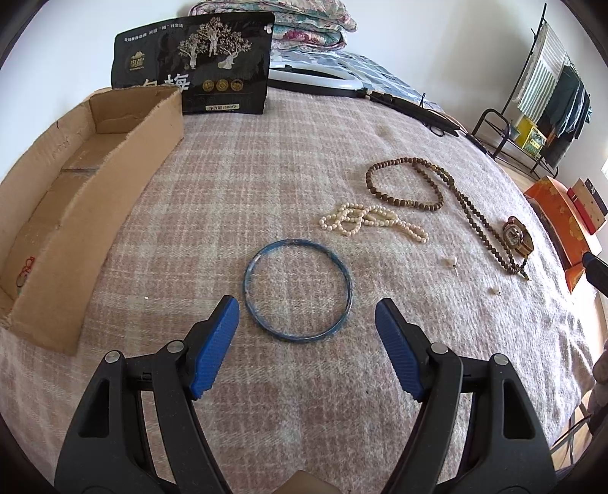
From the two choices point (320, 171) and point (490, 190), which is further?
point (490, 190)

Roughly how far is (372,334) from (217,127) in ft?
0.877

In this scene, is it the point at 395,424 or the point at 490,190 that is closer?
the point at 395,424

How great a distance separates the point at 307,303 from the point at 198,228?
93mm

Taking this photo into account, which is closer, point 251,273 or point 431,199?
point 251,273

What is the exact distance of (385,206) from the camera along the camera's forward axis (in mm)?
205

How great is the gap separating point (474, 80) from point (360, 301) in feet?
7.257

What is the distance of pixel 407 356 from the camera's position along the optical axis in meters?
0.072

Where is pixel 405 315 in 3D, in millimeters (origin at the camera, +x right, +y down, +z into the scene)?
(69, 52, 144)

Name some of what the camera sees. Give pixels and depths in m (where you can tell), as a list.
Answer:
- blue bangle [298,291]
- cardboard box [68,197]
- bed [266,171]: 0.206 m

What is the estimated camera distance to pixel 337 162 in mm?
235

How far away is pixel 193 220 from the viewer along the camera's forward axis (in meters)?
0.160

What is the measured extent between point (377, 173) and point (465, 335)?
182mm

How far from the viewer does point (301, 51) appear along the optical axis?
79.0 centimetres

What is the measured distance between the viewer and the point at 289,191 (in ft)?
0.636

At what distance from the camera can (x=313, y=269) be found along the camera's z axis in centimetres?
15.3

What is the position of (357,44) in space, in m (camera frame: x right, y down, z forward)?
(0.342, -1.270, 1.103)

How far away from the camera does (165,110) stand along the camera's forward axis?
0.156 m
